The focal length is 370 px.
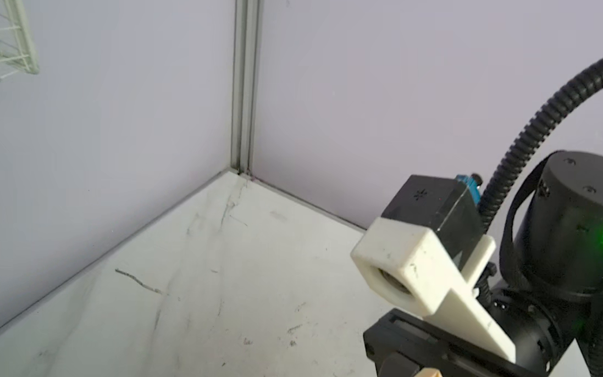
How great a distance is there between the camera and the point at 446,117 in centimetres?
57.6

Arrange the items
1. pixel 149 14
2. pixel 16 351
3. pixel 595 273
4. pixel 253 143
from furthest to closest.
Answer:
pixel 253 143 → pixel 149 14 → pixel 16 351 → pixel 595 273

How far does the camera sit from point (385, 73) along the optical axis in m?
0.596

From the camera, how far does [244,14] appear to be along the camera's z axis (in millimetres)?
649

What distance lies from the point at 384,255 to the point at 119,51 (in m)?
0.458

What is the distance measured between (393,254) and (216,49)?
1.901ft

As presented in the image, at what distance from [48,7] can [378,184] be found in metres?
0.480

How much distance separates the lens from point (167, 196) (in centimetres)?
65.1

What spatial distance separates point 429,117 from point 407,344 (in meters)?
0.475

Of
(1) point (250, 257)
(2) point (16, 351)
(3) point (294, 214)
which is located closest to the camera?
(2) point (16, 351)

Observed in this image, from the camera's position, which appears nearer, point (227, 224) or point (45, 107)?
point (45, 107)

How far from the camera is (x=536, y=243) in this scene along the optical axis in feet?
0.591

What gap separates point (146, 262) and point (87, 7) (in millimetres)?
284

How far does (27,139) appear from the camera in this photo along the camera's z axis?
437 mm

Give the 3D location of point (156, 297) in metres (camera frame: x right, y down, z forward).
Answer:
(-0.179, 0.133, 0.506)

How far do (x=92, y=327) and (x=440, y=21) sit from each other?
0.576 m

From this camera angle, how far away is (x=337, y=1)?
1.937 feet

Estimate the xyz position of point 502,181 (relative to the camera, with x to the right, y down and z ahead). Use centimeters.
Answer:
(9.0, -0.3, 15.4)

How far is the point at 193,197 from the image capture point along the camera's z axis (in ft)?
2.204

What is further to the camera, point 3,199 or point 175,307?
point 175,307

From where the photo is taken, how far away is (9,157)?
427 millimetres

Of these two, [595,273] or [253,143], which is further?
[253,143]

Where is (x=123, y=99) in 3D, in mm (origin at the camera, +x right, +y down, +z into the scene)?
(-210, -98, 522)
